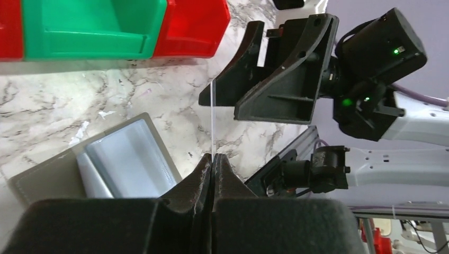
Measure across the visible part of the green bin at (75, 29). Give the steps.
Physical span ≈ 11.7 cm
Edges: (24, 30), (159, 30)
Apparent span = 159 - 24 = 135 px
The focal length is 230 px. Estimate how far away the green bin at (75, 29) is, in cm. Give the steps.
Depth = focal length × physical span / apparent span = 230 × 11.7 / 135 = 19.9 cm
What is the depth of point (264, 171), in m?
0.491
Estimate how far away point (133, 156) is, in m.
0.252
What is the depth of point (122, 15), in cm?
26.5
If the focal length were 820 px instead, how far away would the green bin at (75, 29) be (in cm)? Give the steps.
Depth = focal length × physical span / apparent span = 820 × 11.7 / 135 = 71.1 cm
